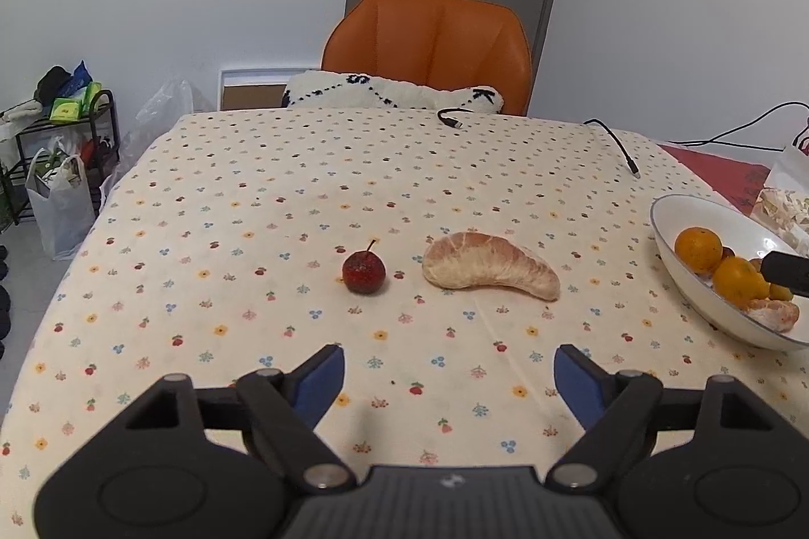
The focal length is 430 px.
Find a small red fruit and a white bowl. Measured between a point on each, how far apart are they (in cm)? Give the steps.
Small red fruit: pixel (362, 270), depth ~ 23.9 cm
White bowl: pixel (673, 213), depth ~ 35.5 cm
Difference across the image ~ 26.0 cm
Depth difference = 35.5 - 23.9 = 11.6 cm
Straight-line distance = sqrt(difference across the image**2 + depth difference**2) = sqrt(26.0**2 + 11.6**2) = 28.5 cm
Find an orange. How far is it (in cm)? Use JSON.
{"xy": [698, 247], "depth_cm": 30.0}
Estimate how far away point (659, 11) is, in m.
1.091
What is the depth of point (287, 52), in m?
1.469
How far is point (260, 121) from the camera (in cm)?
44.8
